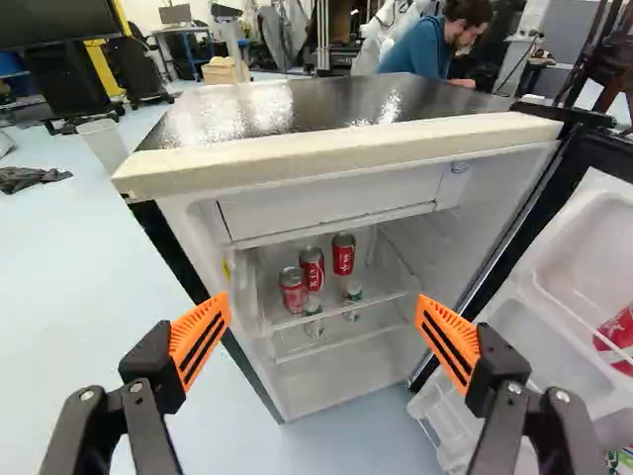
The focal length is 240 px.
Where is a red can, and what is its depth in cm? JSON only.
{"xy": [311, 257], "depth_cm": 52.6}
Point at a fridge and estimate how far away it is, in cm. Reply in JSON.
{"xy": [473, 208], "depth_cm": 39.2}
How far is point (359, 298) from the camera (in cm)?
64.6
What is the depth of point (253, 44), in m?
5.89
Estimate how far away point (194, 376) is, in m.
0.13
